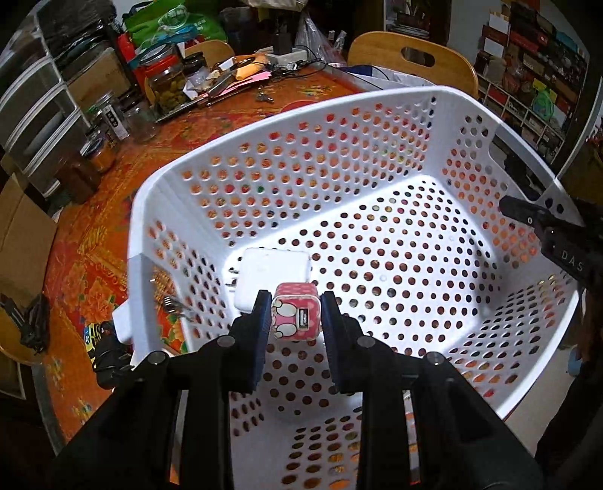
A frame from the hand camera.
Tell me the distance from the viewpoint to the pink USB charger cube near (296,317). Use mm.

115 millimetres.

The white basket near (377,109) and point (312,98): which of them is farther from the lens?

Point (312,98).

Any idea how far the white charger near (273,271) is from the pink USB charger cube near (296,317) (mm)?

92 millimetres.

